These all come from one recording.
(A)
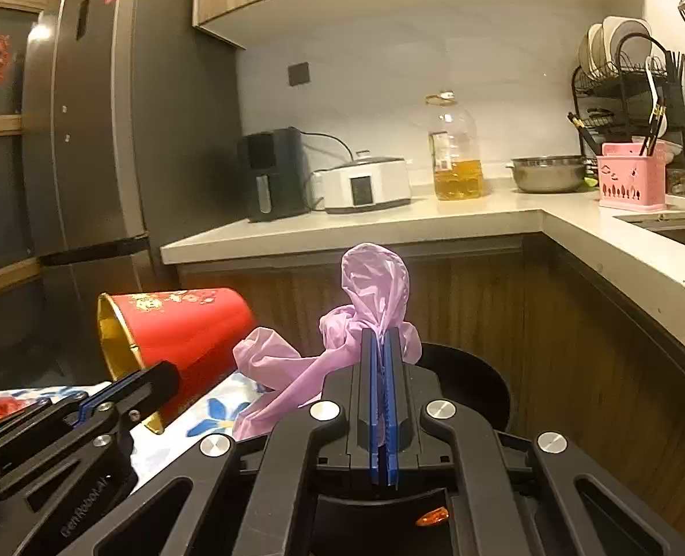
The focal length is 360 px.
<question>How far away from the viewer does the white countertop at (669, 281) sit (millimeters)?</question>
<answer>207</answer>
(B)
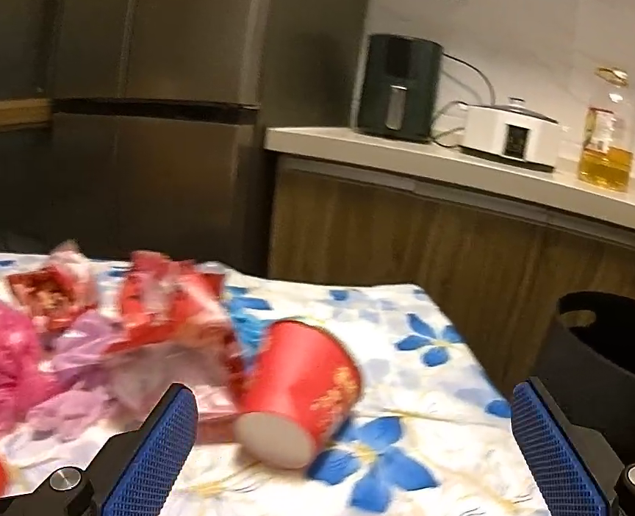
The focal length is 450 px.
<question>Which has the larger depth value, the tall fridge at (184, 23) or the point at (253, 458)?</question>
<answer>tall fridge at (184, 23)</answer>
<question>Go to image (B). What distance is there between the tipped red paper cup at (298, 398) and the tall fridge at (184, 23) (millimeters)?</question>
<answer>912</answer>
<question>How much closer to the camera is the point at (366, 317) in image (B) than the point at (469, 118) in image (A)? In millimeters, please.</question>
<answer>436</answer>
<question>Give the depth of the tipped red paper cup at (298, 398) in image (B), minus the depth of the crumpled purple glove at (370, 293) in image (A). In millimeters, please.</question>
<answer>126</answer>
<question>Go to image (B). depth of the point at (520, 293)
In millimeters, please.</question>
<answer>884</answer>
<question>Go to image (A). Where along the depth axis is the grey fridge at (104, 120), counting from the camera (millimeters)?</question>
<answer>735</answer>
